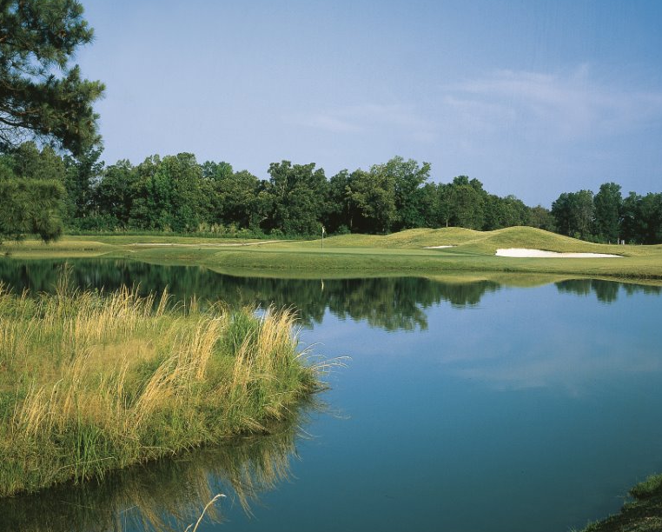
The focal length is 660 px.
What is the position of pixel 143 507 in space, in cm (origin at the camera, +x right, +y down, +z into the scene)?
(-198, 255, 697)

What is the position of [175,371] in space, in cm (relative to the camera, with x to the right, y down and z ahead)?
(-205, 139, 874)

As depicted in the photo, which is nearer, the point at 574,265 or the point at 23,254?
the point at 574,265

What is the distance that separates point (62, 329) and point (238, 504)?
6889 millimetres

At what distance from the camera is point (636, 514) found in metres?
6.34

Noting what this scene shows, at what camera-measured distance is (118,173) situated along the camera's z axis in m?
78.7

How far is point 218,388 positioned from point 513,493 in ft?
15.3

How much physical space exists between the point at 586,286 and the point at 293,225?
47.4m

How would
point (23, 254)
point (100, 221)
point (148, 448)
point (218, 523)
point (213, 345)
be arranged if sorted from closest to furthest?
point (218, 523), point (148, 448), point (213, 345), point (23, 254), point (100, 221)

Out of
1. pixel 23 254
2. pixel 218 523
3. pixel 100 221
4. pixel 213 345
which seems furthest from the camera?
pixel 100 221

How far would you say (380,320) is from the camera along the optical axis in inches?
808

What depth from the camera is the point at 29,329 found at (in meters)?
11.9

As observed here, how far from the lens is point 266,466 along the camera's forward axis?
8.31 metres

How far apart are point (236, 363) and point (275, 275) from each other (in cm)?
2549

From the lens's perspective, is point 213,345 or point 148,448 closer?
point 148,448

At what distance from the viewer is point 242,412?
32.0 feet

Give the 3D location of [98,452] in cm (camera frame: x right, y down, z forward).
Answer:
(-276, 221, 787)

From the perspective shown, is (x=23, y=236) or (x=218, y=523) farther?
(x=23, y=236)

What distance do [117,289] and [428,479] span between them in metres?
23.1

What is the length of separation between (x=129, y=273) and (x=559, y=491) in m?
32.8

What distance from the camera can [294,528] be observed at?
6520 mm

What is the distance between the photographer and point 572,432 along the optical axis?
9697mm

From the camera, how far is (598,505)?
23.1 feet
